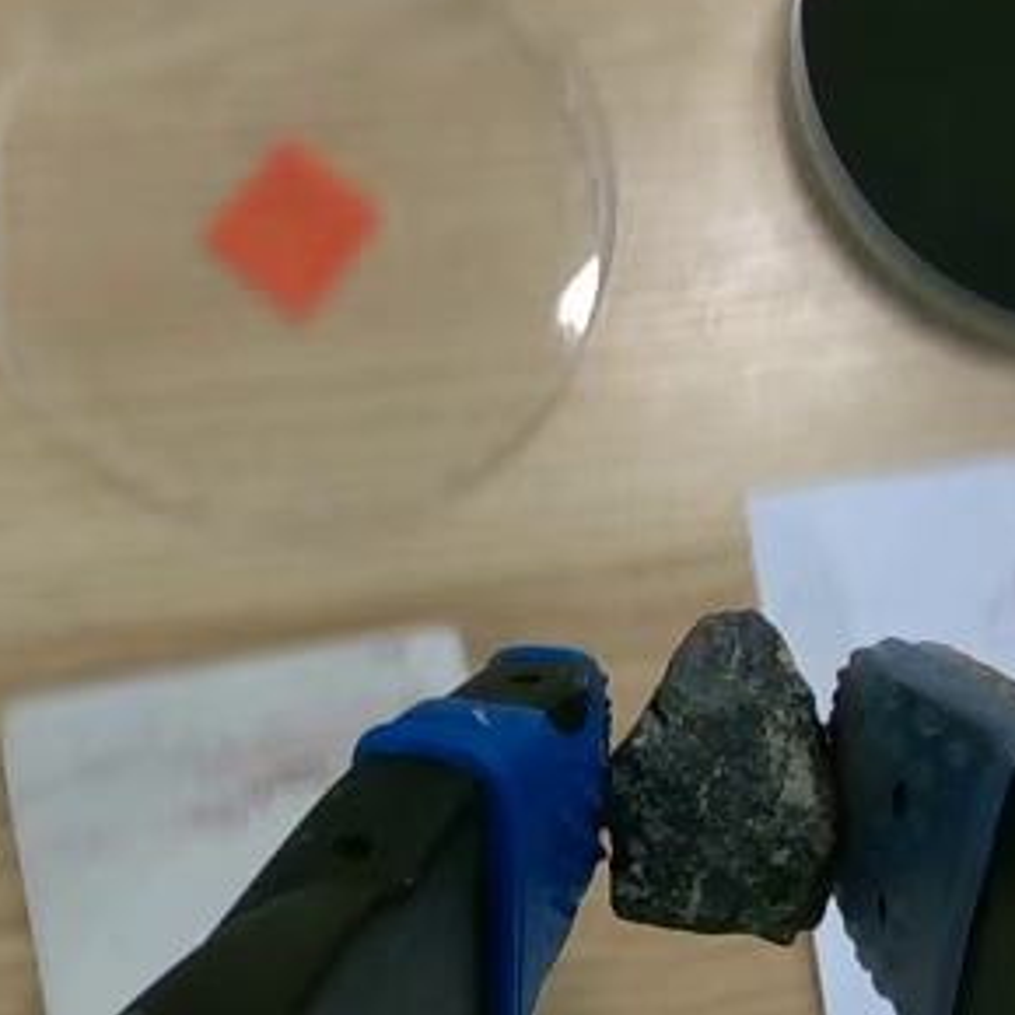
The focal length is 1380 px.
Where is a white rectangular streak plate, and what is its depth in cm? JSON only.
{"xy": [222, 806], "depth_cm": 17.5}
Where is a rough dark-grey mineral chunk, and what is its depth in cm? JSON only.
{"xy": [722, 778], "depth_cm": 12.6}
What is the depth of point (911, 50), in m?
0.198
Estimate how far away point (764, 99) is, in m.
0.198
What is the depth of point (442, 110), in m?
0.193
